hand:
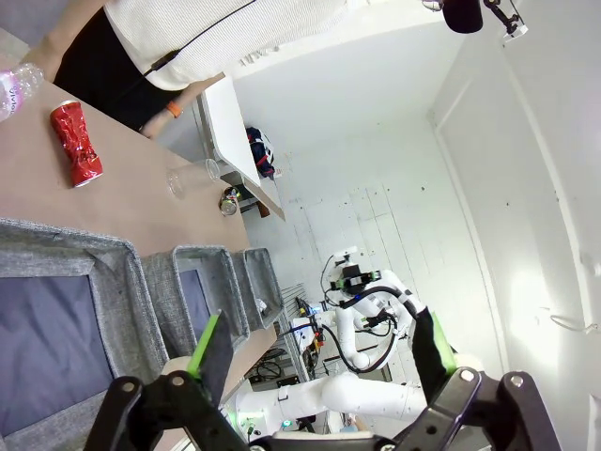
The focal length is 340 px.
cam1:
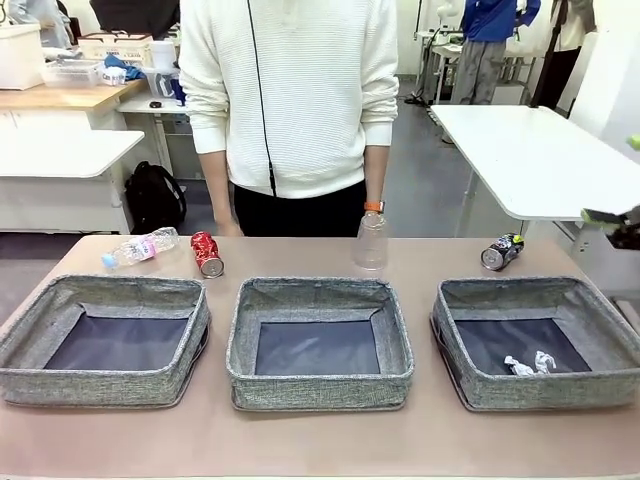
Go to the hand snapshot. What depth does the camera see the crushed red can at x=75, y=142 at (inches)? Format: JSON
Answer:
{"result_in": 15.5}
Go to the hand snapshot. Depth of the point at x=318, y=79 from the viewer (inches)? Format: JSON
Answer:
{"result_in": 96.0}
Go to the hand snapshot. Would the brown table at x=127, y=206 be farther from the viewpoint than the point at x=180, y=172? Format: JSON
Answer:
{"result": false}
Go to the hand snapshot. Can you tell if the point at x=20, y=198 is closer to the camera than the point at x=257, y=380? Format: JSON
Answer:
{"result": true}
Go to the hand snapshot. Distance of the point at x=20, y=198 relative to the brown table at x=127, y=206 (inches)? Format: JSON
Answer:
{"result_in": 9.8}
